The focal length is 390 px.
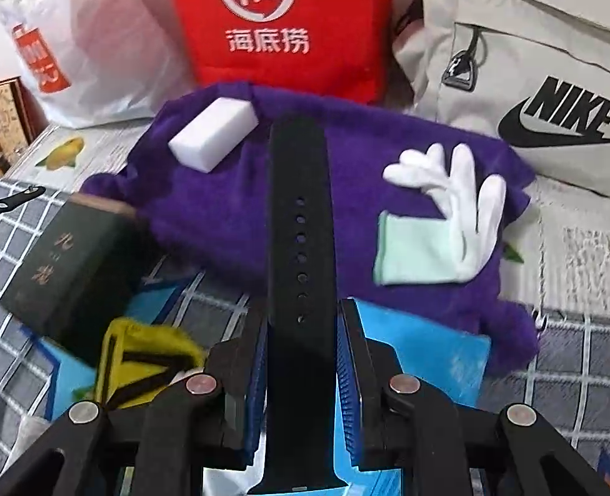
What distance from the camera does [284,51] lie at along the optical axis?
1.197 ft

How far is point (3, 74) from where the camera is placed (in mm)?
637

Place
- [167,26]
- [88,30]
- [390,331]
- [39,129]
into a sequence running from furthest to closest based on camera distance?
[39,129], [167,26], [88,30], [390,331]

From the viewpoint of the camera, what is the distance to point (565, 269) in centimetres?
26.8

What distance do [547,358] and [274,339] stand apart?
215mm

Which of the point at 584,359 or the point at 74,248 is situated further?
the point at 74,248

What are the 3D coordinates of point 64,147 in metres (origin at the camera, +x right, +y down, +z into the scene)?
(-0.333, -0.131, 0.441)

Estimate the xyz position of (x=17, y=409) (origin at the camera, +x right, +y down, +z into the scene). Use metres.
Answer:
(-0.235, 0.141, 0.231)

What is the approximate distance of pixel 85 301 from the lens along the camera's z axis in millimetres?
241

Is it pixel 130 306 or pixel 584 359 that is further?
pixel 130 306

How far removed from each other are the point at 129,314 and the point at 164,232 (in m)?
0.074

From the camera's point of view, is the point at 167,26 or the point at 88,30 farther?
the point at 167,26

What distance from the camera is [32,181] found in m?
0.408

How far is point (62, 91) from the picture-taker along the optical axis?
0.378m

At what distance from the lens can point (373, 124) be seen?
36.0cm

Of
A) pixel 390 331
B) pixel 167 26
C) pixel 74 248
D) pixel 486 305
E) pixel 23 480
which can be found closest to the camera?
pixel 23 480

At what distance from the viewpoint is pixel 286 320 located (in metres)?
0.112

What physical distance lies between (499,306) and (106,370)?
25.7 centimetres

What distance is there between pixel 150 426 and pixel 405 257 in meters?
0.228

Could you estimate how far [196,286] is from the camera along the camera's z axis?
292 millimetres

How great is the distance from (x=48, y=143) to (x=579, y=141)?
0.658 metres

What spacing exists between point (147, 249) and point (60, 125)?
1.142 feet

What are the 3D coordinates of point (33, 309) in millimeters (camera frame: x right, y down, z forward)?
(-190, 48, 220)
